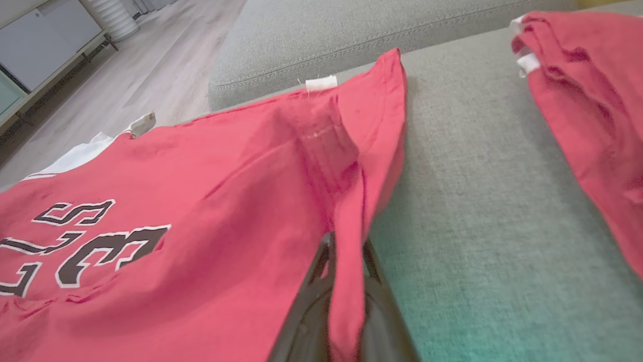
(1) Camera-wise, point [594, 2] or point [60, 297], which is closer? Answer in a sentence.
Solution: The closer one is point [60, 297].
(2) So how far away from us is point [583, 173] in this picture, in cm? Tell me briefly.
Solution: Roughly 10.4 cm.
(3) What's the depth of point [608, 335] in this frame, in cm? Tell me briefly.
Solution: Maybe 8.1 cm.
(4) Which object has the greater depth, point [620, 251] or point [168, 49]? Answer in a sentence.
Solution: Point [168, 49], it's more distant.
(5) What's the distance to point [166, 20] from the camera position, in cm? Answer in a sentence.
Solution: That's 279.7 cm.
